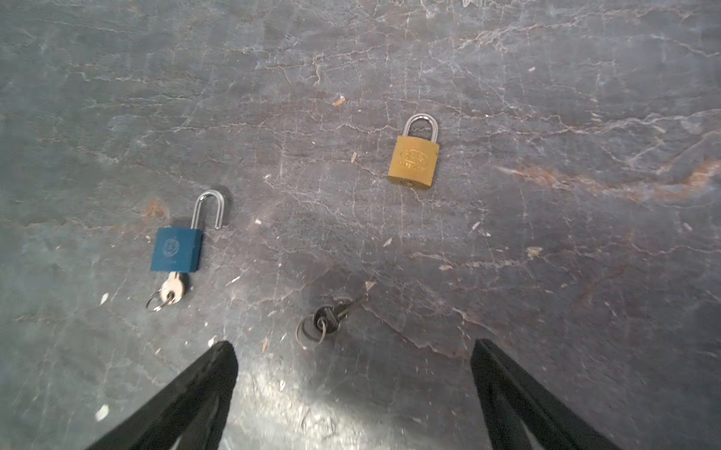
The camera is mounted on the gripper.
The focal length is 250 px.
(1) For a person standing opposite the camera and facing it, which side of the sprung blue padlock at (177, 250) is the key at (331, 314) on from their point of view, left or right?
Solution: Left.
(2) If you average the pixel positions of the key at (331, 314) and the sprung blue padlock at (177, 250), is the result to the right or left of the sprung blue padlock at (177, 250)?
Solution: Right.
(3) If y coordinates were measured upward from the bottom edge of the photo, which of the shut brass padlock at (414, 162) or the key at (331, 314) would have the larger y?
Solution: The shut brass padlock.
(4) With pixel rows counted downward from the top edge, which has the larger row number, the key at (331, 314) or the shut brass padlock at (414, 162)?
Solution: The key.
